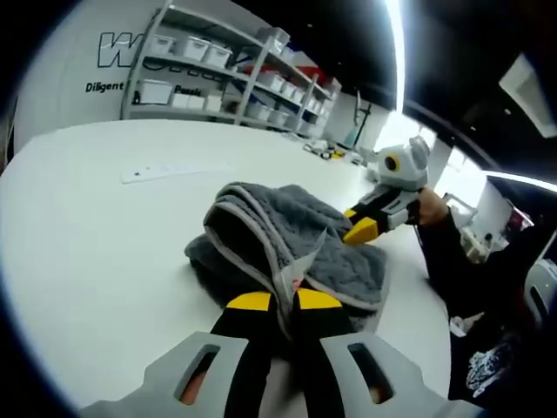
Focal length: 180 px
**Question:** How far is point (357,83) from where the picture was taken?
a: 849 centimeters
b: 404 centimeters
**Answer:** b

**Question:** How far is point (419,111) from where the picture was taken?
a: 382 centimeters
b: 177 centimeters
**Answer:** a

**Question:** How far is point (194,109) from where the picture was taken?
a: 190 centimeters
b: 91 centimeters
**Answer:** a

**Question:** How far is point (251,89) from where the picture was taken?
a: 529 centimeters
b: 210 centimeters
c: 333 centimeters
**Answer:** b

